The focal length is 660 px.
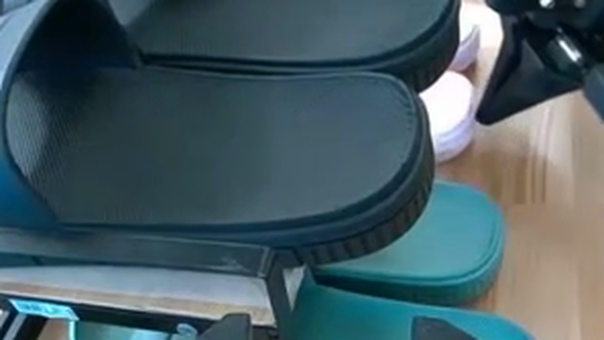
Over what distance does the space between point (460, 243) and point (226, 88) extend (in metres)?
0.171

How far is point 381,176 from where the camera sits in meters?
0.210

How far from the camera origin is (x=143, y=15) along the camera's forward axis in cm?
31.9

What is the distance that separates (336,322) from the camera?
0.345 m

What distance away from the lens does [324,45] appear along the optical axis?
0.273 meters

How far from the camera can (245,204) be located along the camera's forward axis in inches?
8.38

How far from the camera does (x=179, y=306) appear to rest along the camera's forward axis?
22.2cm

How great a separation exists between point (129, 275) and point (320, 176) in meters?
0.077

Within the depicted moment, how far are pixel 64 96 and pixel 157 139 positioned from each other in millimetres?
54

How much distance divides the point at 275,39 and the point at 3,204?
130 mm

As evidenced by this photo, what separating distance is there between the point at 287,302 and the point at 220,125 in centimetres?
7.2

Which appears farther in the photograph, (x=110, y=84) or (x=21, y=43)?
(x=110, y=84)

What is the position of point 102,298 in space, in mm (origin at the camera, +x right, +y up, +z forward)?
(-71, -46, 229)

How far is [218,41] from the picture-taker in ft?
0.957

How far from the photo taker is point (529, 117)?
47.3cm

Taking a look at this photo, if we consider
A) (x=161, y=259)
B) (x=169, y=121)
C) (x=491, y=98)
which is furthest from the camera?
(x=491, y=98)

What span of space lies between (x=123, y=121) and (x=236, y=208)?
0.073 meters

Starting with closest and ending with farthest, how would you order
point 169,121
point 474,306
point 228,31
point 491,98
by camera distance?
point 169,121
point 228,31
point 474,306
point 491,98

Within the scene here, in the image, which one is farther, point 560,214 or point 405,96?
point 560,214

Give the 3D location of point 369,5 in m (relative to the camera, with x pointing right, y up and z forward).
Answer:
(0.028, 0.070, 0.291)

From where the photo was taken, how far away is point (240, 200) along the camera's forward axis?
21.4 cm

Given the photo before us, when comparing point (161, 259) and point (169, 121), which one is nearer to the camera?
point (161, 259)

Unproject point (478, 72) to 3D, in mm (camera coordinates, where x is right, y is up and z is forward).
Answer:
(135, 74, 521)
